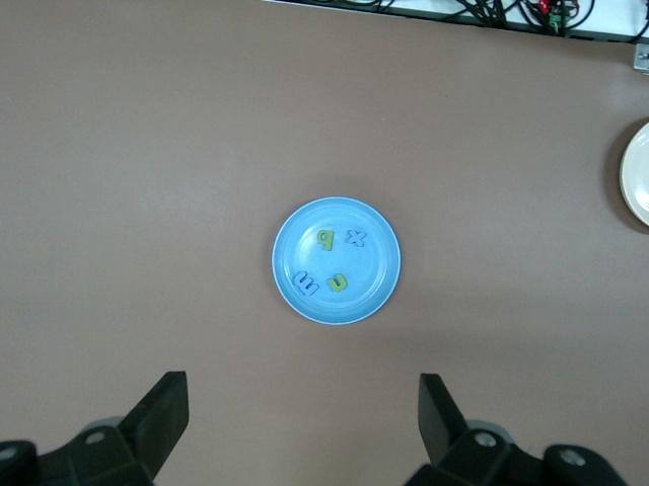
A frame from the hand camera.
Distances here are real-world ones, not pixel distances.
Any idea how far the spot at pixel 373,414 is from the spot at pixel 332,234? 30.4 centimetres.
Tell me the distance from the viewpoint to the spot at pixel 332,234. 63.0 centimetres.
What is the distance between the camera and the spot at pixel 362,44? 63.3 centimetres.
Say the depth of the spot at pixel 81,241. 62.6 centimetres.
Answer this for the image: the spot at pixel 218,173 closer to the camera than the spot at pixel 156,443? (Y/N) N.
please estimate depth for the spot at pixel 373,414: 64.4 centimetres.
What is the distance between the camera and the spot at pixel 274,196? 63.3 centimetres.
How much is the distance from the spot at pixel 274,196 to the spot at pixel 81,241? 31.7 centimetres.
